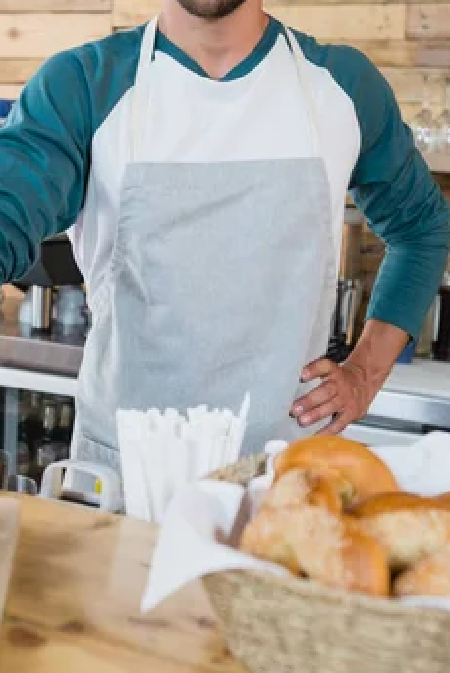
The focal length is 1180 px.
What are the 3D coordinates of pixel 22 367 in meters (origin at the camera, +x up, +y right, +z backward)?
(-0.08, -0.54, -3.16)

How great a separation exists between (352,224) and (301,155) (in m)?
1.28

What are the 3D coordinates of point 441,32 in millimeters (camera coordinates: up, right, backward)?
(847, 600, -3289)

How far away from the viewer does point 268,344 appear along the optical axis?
6.17 feet

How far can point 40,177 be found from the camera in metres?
1.64

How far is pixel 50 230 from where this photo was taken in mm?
1630

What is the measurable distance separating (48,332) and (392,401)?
997mm

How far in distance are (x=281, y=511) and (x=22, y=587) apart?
0.32 m

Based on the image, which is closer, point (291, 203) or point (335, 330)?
point (291, 203)

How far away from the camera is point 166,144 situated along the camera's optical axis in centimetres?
183

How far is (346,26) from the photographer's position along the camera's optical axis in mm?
3411

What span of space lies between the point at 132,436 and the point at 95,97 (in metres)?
0.64

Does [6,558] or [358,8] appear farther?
[358,8]

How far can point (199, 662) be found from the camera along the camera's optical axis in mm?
992

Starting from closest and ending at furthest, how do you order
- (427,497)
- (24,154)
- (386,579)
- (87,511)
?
1. (386,579)
2. (427,497)
3. (87,511)
4. (24,154)

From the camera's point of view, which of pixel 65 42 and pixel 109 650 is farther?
pixel 65 42

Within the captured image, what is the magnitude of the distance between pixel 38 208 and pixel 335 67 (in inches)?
24.6

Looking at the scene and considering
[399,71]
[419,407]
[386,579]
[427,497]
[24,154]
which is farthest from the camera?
[399,71]

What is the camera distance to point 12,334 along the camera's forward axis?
3193mm

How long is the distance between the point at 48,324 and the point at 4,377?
0.22 m

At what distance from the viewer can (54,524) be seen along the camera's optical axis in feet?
4.26

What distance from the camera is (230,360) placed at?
1869 millimetres

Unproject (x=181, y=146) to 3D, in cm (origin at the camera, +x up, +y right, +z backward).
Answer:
(30, -7, -185)
